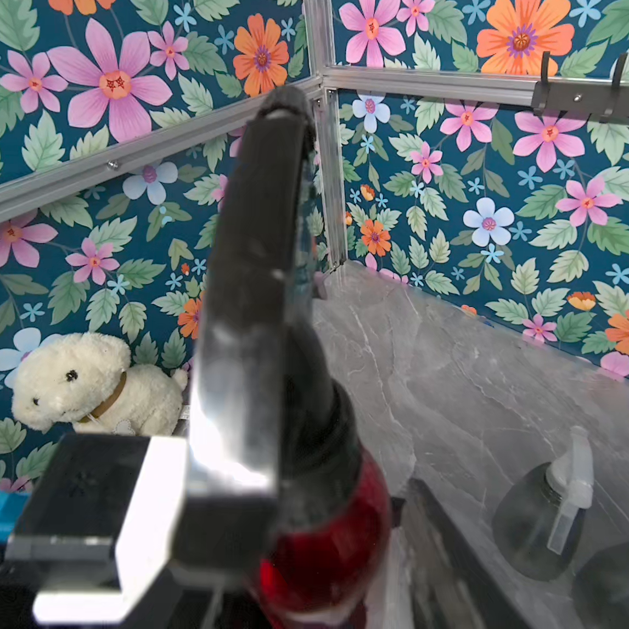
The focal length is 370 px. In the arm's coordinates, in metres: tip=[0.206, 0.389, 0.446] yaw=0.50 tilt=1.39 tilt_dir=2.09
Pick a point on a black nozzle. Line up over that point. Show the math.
Black nozzle: pixel (257, 289)
Where the gripper would land: (313, 502)
Gap right in the image: about 0.001 m
Gap up in the image: about -0.007 m (measured parallel to the ground, though from here the point appears above the landing spot)
Image right, in the arm's axes = (cos(yaw), sin(yaw)) = (cos(0.50), sin(0.50)) = (0.878, 0.479)
Image up, in the arm's axes = (-sin(yaw), cos(yaw)) = (-0.479, 0.878)
Move = gap right * image right + gap up * image up = 0.001 * (0.878, 0.479) + (-0.007) * (-0.479, 0.878) = (0.004, -0.006) m
Target = tip + move = (0.206, 0.389) + (0.004, -0.006) = (0.210, 0.383) m
Length of the move = sqrt(0.004^2 + (-0.006)^2) = 0.007 m
Already lined up (within 0.02 m)? 0.007 < 0.02, so yes
